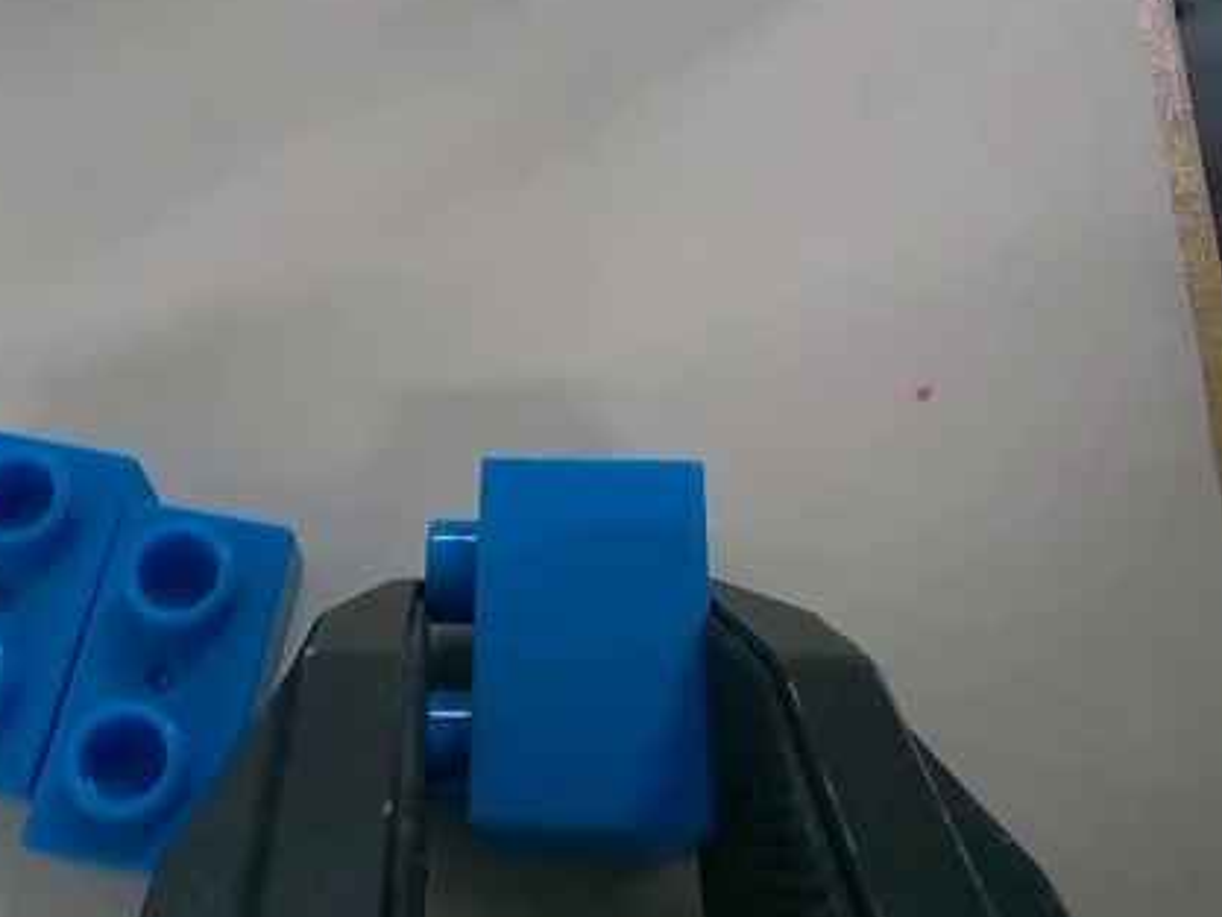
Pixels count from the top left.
### Work out how long the blue block @ 590,651 is.
3.0 cm

### How much is the width of the blue block @ 590,651?
1.8 cm

### Could you estimate how far the blue block @ 590,651 is from the camera?
8.8 cm

